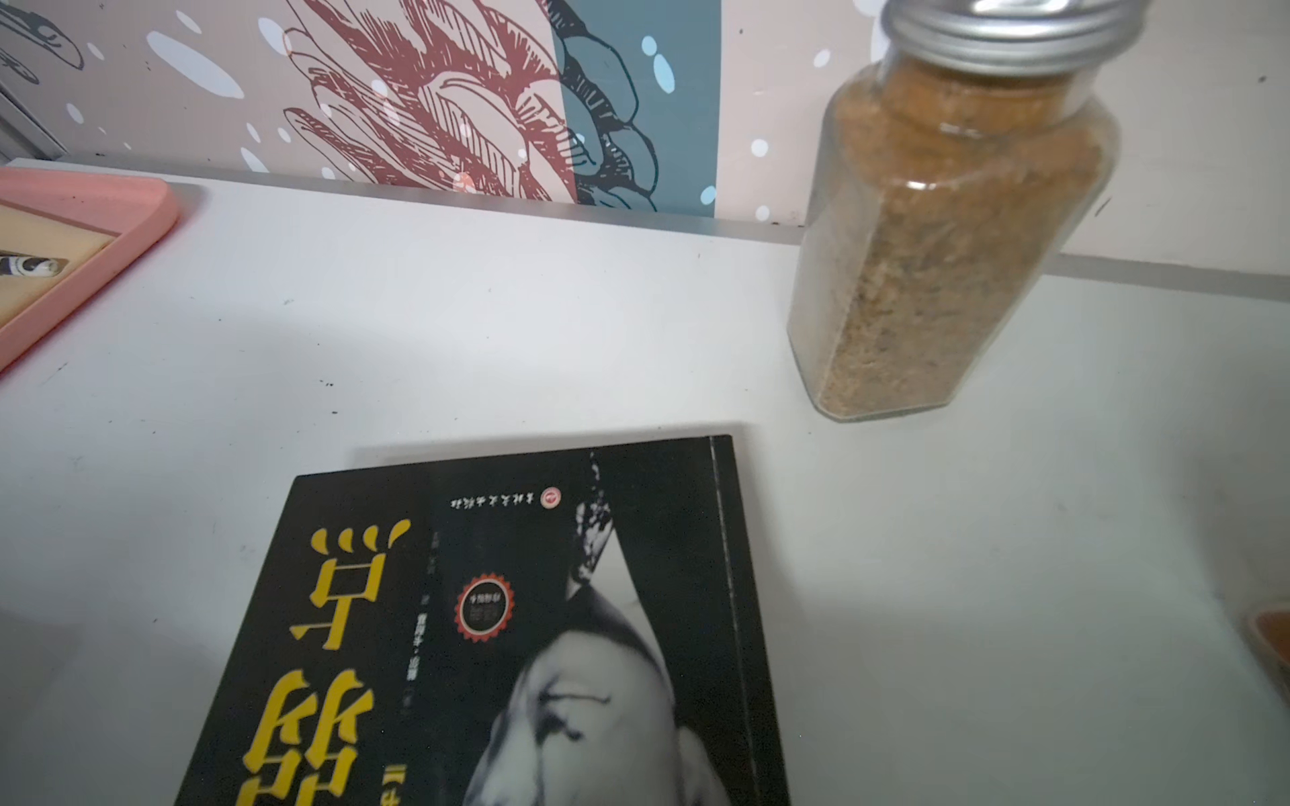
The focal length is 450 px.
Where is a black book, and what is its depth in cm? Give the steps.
Pixel: (499, 639)
Edge pixels: (244, 621), (760, 621)
Apparent size = 760 - 244 = 516 px
Actual size ≈ 15.4 cm
Distance = focal length * actual size / apparent size = 450 * 15.4 / 516 = 13.4 cm
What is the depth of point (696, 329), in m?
0.216
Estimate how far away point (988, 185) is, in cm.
10.4
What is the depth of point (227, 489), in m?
0.184
